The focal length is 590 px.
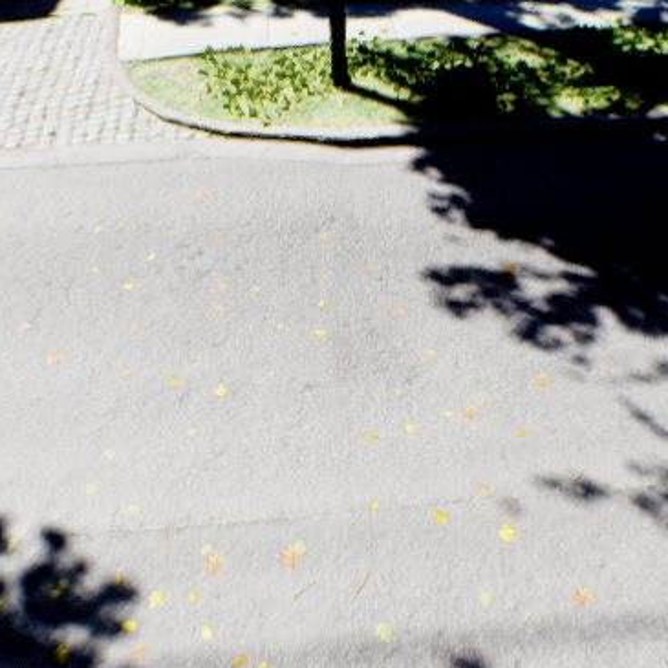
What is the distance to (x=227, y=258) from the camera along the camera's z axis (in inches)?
226

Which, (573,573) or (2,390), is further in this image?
(2,390)

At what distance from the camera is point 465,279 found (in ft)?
18.0

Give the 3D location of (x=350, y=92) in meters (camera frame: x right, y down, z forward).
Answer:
(0.21, -2.82, 7.43)

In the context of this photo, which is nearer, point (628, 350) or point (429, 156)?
point (628, 350)

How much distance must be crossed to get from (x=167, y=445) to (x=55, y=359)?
135 cm

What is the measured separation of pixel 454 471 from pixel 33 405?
11.0 feet

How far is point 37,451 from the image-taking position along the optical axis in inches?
174

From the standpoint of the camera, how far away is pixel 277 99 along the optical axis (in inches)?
287

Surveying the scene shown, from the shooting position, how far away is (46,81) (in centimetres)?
789

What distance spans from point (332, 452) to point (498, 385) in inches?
58.0

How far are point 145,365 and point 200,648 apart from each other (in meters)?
2.36

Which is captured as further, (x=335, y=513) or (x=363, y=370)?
(x=363, y=370)

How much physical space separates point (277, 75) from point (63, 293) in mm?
3947

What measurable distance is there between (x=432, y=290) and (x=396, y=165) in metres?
1.91

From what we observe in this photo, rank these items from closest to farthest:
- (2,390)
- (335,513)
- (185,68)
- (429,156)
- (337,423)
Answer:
(335,513) → (337,423) → (2,390) → (429,156) → (185,68)

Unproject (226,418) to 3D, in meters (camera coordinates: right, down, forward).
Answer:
(-0.84, 0.68, 4.56)

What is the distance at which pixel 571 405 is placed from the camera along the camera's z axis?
4.53 metres

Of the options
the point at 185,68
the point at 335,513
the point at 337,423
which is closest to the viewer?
the point at 335,513

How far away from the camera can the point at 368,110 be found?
716cm

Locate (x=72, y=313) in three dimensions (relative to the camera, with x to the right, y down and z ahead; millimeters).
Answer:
(-2319, -140, 5338)

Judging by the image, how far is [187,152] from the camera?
6872 millimetres

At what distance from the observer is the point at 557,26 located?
8377mm
